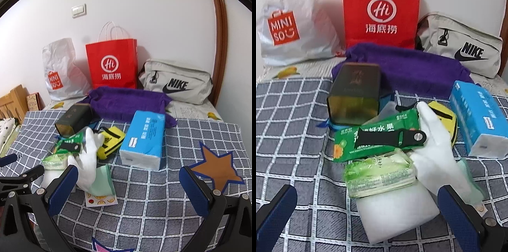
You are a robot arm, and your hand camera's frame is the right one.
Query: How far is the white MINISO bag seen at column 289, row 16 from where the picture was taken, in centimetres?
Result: 32 cm
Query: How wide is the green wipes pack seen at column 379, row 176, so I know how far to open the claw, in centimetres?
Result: 4 cm
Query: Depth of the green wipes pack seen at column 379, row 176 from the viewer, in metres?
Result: 0.17 m
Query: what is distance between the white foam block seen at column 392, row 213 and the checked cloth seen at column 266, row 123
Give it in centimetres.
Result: 27 cm
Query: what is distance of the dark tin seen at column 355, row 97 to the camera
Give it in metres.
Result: 0.24 m
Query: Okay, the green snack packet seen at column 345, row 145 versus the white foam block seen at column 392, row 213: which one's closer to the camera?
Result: the white foam block
